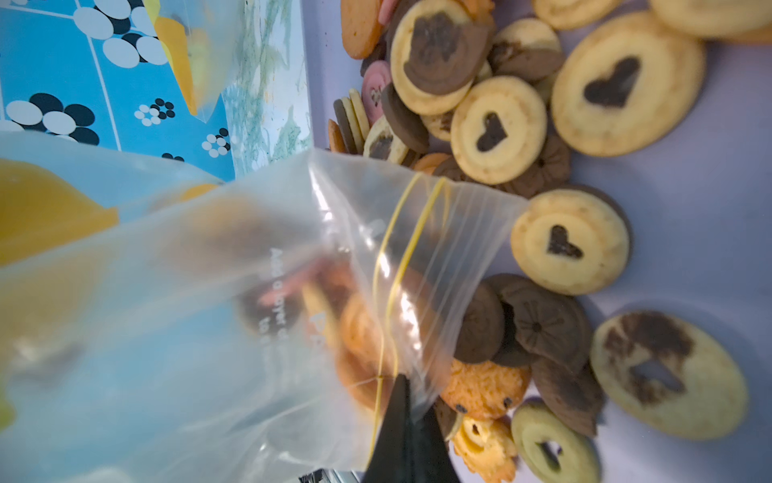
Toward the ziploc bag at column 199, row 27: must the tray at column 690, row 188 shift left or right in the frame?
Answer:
left
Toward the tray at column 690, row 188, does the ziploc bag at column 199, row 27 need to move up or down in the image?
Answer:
down
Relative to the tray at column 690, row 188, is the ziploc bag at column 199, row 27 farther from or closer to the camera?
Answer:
farther
